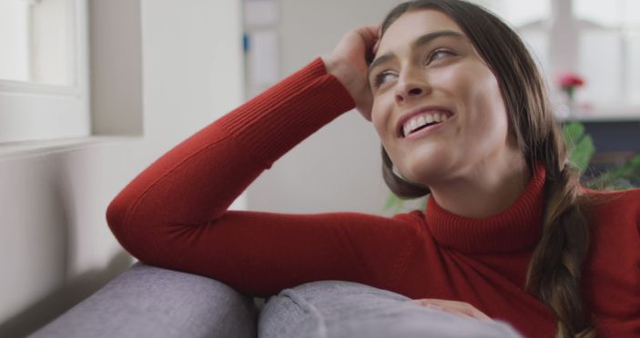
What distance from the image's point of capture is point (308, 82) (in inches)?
50.4

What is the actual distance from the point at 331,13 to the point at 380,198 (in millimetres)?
962

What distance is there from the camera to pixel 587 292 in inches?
43.3

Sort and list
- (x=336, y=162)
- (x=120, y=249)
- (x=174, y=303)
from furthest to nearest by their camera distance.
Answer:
(x=336, y=162) > (x=120, y=249) > (x=174, y=303)

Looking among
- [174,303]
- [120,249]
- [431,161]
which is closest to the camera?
[174,303]

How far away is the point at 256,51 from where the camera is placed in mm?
3836

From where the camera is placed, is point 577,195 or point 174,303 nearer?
point 174,303

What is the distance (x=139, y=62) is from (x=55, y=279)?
1.77ft

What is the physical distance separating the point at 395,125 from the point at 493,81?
0.53 feet

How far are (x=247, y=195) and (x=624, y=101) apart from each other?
17.7ft

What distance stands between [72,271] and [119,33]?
528 mm

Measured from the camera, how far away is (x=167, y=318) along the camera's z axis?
2.60 feet

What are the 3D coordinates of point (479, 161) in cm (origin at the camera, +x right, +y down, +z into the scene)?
(24, -1, 115)

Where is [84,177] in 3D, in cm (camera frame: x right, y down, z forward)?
(-35, 1, 114)

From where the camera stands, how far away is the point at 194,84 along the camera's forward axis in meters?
1.97

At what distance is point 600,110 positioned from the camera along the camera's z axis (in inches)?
288

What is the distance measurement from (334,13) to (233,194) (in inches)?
107

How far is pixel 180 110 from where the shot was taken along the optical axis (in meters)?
1.79

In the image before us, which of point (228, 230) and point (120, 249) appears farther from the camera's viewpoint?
point (120, 249)

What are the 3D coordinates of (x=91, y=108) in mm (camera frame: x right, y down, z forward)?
(-433, -114, 1441)

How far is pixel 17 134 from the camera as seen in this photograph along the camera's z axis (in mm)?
1094

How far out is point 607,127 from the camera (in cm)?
637

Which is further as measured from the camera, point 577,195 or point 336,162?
point 336,162
